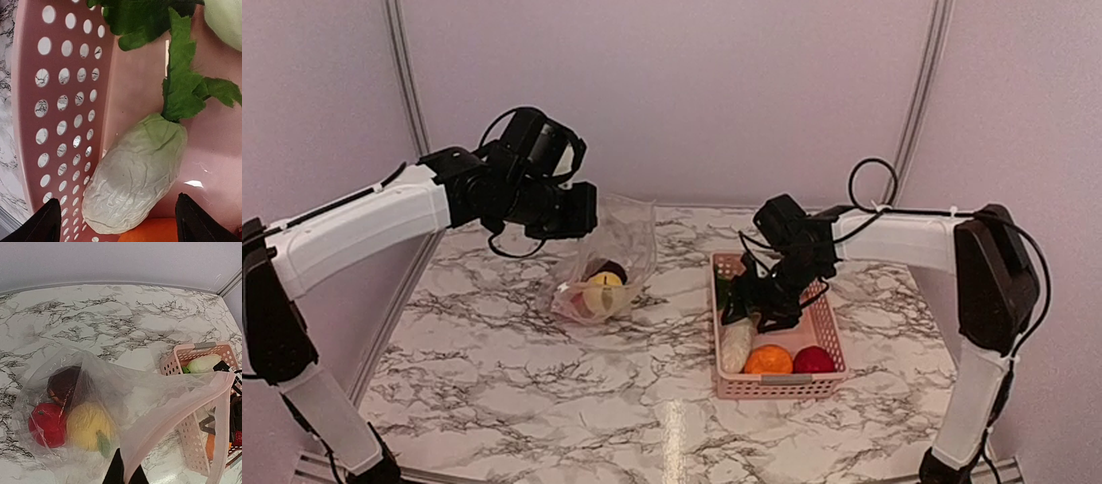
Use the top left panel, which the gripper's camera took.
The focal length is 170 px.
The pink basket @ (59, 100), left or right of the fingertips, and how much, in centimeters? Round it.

About 3cm left, I think.

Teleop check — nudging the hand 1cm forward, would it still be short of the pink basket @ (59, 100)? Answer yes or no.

Yes.

